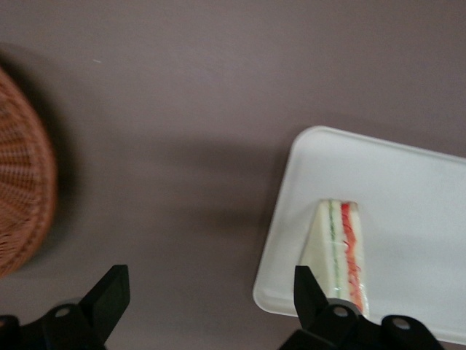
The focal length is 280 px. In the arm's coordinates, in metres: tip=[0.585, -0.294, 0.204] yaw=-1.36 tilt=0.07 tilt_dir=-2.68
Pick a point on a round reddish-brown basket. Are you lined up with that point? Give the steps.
Round reddish-brown basket: at (28, 169)
Spot straight below the gripper: (221, 183)
Offset right in the image ≈ -0.229 m
Offset up in the image ≈ 0.025 m
Image right, in the arm's axes = (cos(yaw), sin(yaw)) = (cos(-1.36), sin(-1.36)) = (0.209, -0.978)
Image up, in the arm's axes = (-sin(yaw), cos(yaw)) = (0.978, 0.209)
Move = offset right · image right + offset up · image up = -0.229 · (0.209, -0.978) + 0.025 · (0.978, 0.209) = (-0.023, 0.229) m
New position = tip + move = (0.585, -0.294) + (-0.023, 0.229) = (0.562, -0.065) m
Length of the move = √((-0.023)² + 0.229²) = 0.230 m
Lined up (within 0.02 m)? 0.230 ≥ 0.02, so no
